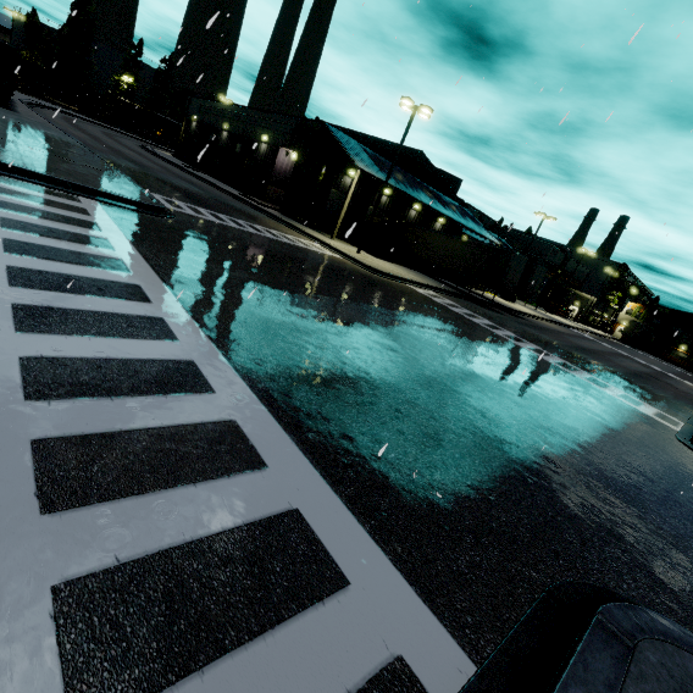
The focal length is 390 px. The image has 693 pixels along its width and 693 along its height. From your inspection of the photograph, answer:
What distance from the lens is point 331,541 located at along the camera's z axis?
11.8 feet

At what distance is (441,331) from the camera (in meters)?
14.4

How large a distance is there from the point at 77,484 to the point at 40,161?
14.9 m

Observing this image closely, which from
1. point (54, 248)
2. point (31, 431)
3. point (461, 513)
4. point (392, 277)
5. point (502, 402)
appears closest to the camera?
point (31, 431)

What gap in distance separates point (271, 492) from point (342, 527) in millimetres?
756

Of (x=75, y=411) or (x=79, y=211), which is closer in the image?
(x=75, y=411)

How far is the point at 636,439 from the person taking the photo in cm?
1092

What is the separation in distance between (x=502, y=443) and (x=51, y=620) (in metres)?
6.54

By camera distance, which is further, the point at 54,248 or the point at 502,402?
the point at 502,402

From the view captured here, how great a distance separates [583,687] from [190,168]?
4861 centimetres

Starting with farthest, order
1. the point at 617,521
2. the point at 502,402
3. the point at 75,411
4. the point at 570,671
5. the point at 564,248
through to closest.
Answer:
1. the point at 564,248
2. the point at 502,402
3. the point at 617,521
4. the point at 75,411
5. the point at 570,671

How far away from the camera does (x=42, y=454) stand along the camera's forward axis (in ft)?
10.8

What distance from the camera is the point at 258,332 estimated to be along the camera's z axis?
7.45 m

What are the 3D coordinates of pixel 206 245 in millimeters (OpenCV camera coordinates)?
(-4441, -3239, 12441)

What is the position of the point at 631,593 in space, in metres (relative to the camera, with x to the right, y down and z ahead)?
(3.29, 2.84, 4.55)

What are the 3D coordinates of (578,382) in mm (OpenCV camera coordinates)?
(9453, 1430, 15703)

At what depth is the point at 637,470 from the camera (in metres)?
8.58

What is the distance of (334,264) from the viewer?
64.9 feet

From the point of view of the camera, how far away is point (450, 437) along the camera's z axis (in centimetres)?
649

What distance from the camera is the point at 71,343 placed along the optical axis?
483 centimetres

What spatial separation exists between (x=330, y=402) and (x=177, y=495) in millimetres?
2882

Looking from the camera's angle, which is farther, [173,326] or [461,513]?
[173,326]

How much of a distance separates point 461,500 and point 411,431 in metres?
1.41
